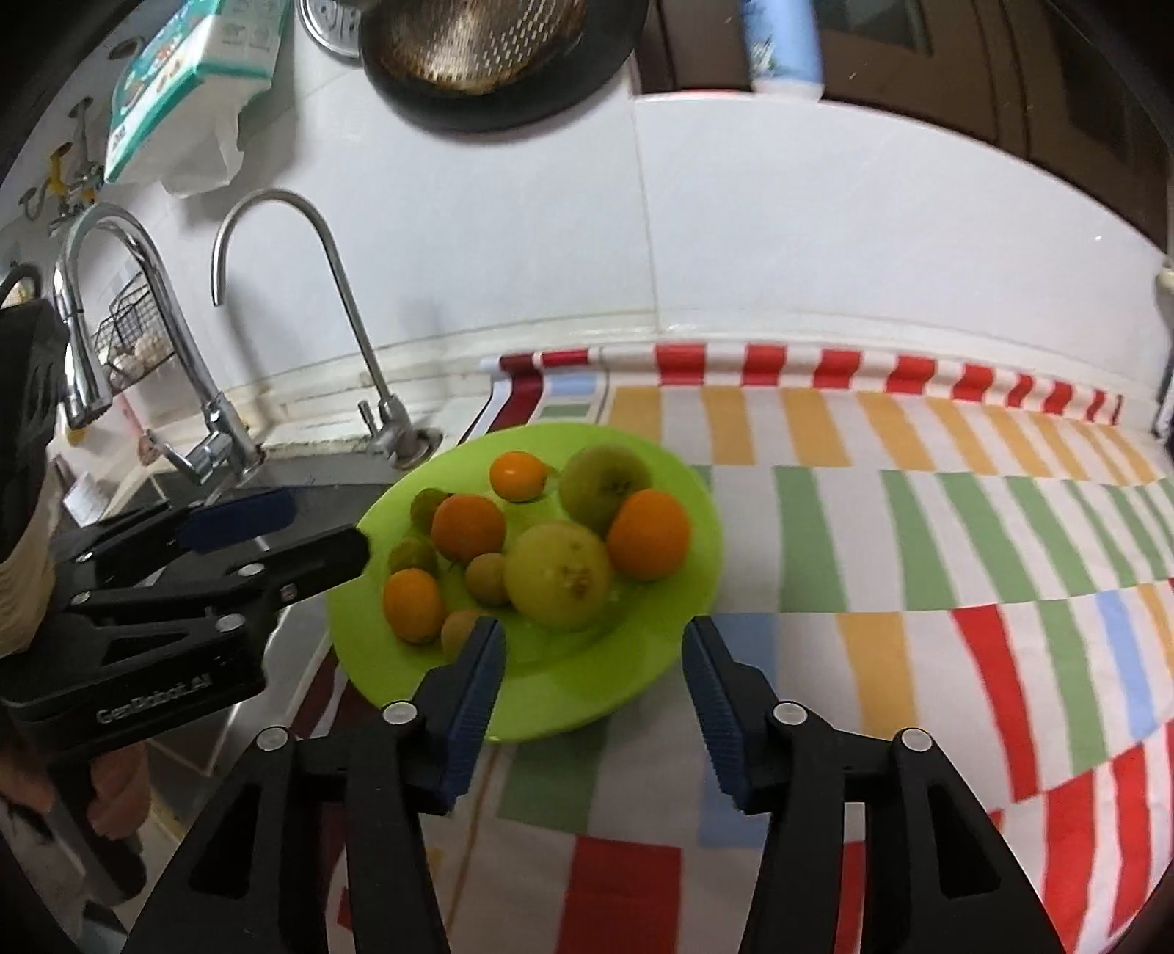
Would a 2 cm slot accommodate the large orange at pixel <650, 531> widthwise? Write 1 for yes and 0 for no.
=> 0
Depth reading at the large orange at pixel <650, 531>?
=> Roughly 19.6 cm.
